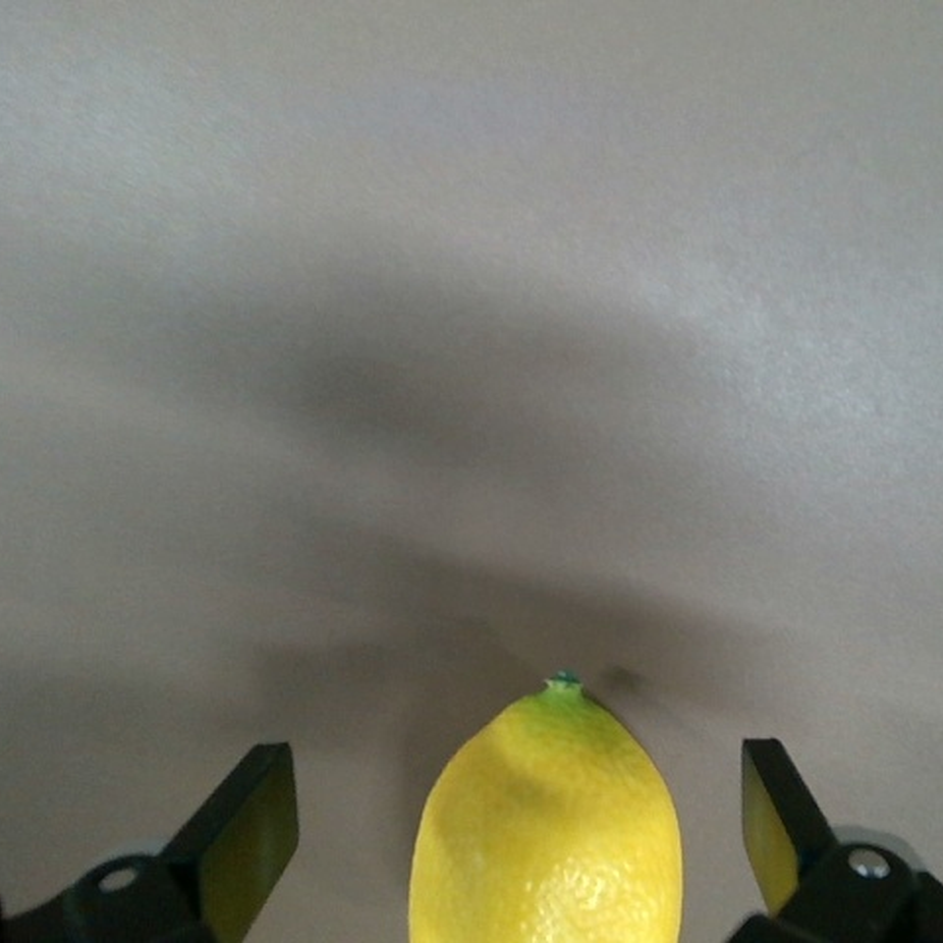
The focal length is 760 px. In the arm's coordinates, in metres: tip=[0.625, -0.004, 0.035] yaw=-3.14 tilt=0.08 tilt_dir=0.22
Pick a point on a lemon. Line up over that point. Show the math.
Lemon: pixel (549, 818)
Going straight down, the gripper lands at: (520, 751)
Gap right in the picture ≈ 0.008 m
Gap up in the picture ≈ -0.002 m
Picture right, in the arm's axes = (cos(yaw), sin(yaw)) = (cos(-3.14), sin(-3.14)) = (-1.000, -0.002)
Picture up, in the arm's axes = (-sin(yaw), cos(yaw)) = (0.002, -1.000)
Move = gap right × picture right + gap up × picture up = 0.008 × (-1.000, -0.002) + (-0.002) × (0.002, -1.000) = (-0.008, 0.002) m
New position = tip + move = (0.625, -0.004) + (-0.008, 0.002) = (0.617, -0.002) m
Distance to move = √((-0.008)² + 0.002²) = 0.008 m
Already lined up (within 0.02 m)? 0.008 < 0.02, so yes
